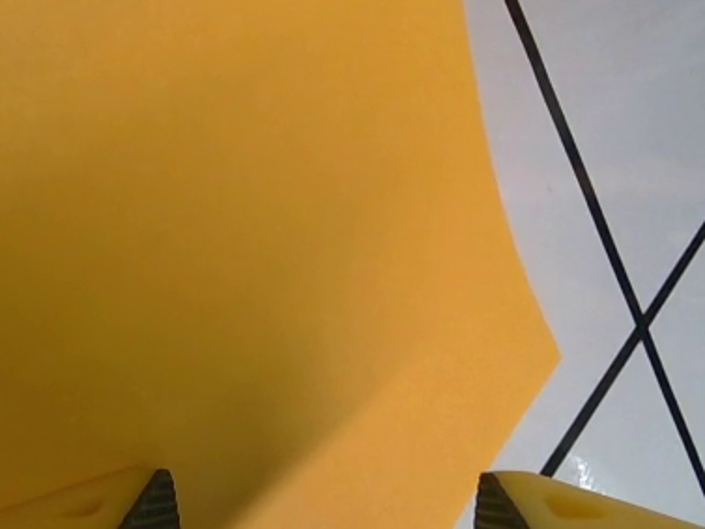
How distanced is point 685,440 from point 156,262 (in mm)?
153

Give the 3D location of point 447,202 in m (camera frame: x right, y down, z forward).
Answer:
(0.016, -0.011, 0.128)

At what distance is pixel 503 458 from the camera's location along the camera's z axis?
0.472 feet

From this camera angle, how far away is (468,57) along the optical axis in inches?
5.22

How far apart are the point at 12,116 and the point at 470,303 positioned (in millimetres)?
83

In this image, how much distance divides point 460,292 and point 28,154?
0.251ft

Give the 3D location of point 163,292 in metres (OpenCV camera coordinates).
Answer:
(-0.024, 0.003, 0.092)

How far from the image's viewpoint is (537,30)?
147mm

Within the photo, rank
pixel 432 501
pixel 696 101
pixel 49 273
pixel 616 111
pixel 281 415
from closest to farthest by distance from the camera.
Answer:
1. pixel 49 273
2. pixel 281 415
3. pixel 432 501
4. pixel 616 111
5. pixel 696 101

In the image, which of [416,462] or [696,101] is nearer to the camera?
[416,462]

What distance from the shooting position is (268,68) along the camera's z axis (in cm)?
10.2

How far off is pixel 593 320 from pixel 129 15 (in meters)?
0.12

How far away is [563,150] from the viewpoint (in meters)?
0.15

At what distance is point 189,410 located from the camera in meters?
0.10

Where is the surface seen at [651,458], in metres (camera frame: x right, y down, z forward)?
(0.071, 0.046, 0.180)

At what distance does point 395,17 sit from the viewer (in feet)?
0.39

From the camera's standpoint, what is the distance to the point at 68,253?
0.08 m

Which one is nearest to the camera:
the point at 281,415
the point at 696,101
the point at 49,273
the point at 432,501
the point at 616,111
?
the point at 49,273

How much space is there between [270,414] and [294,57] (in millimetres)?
51

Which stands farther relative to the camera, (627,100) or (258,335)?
(627,100)

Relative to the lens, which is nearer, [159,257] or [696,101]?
[159,257]

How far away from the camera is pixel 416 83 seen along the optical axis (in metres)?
0.12

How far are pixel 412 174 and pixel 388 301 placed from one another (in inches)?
0.84
